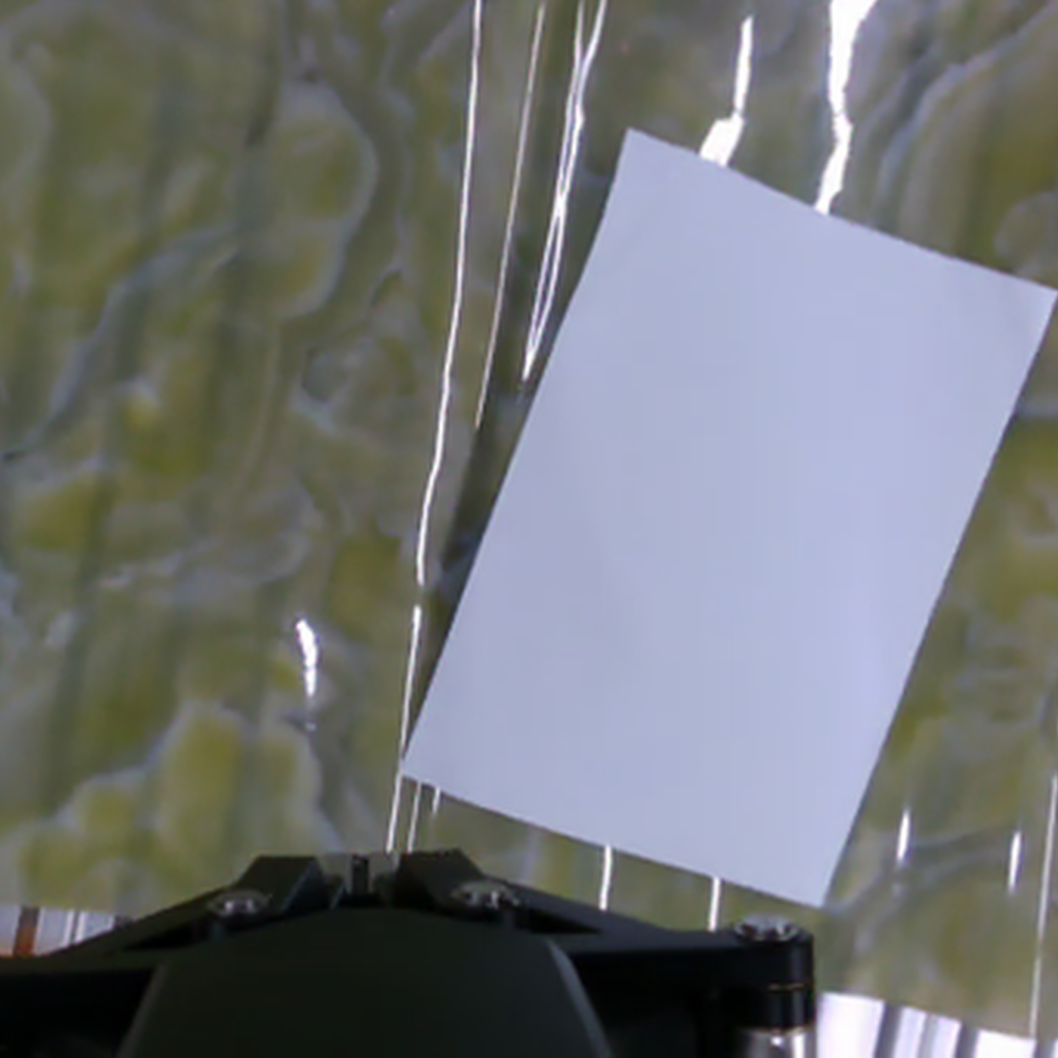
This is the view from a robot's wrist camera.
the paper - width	21 cm.
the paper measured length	30 cm.
